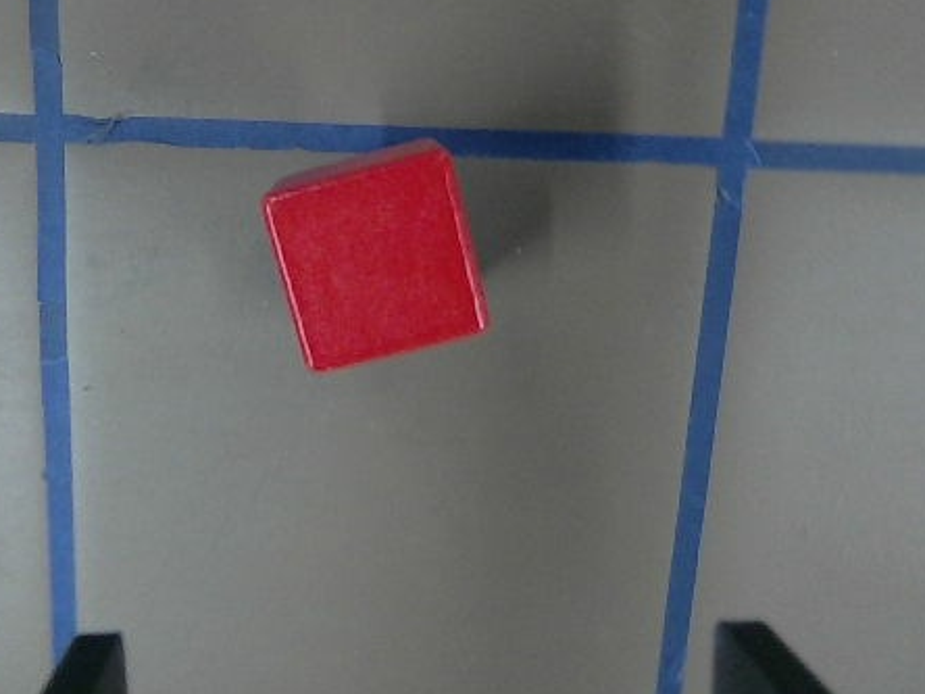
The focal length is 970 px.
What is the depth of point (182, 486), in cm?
36.5
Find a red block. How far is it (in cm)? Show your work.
Pixel: (371, 238)
Endpoints: (351, 160), (400, 350)
Size in the image = sqrt((400 - 351)**2 + (350 - 160)**2) = 196 px
True size ~ 5.2 cm
Distance = focal length * true size / size in the image = 970 * 5.2 / 196 = 25.7 cm
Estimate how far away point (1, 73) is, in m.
0.332
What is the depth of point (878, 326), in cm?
34.5
